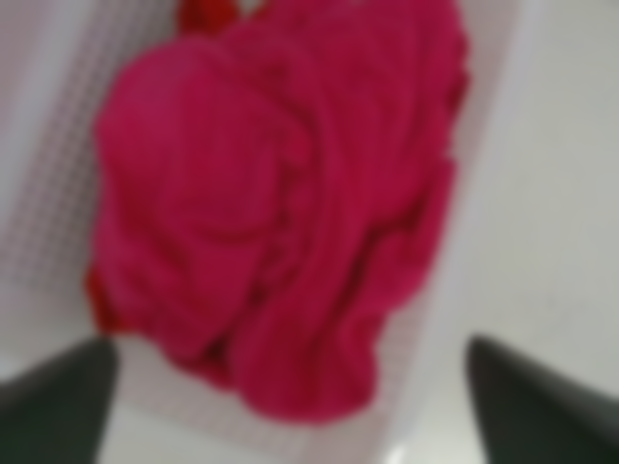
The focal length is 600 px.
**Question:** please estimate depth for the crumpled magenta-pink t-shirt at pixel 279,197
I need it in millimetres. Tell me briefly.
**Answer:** The crumpled magenta-pink t-shirt at pixel 279,197 sits about 332mm away.

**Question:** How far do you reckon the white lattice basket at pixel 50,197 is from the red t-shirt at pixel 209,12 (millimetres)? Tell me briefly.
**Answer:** Estimated: 166mm.

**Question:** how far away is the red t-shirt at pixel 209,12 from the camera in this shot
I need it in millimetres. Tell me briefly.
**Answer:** That's 420mm.

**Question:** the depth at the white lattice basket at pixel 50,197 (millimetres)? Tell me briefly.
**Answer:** It's roughly 367mm from the lens.

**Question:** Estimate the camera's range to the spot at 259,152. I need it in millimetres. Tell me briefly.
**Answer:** 330mm, roughly.

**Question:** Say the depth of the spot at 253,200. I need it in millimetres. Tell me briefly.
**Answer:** Around 330mm.

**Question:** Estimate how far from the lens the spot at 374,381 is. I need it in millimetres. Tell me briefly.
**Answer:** 326mm.

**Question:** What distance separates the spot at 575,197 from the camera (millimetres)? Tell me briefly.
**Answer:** Looks like 419mm.

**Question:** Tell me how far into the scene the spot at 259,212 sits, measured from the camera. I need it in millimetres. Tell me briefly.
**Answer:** Estimated at 330mm.

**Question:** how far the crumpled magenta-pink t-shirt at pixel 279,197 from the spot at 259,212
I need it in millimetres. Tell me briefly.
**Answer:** They're about 14mm apart.

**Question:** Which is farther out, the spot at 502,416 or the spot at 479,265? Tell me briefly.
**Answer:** Looks like the spot at 479,265.

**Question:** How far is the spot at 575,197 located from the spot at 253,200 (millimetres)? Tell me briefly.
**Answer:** Roughly 233mm.

